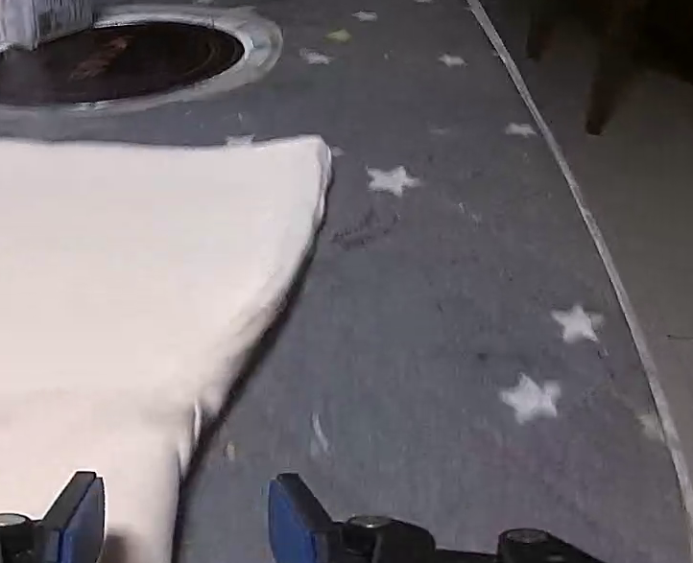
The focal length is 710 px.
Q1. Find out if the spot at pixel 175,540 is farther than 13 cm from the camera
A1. yes

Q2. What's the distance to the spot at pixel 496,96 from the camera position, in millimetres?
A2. It's about 512 mm away.

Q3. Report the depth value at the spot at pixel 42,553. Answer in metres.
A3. Estimated at 0.086 m.

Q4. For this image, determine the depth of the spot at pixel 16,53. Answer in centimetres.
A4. The spot at pixel 16,53 sits about 57.7 cm away.

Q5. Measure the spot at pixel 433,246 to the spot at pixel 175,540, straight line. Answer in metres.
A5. Around 0.191 m, point to point.

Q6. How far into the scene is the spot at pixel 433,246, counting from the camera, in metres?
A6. Roughly 0.336 m.

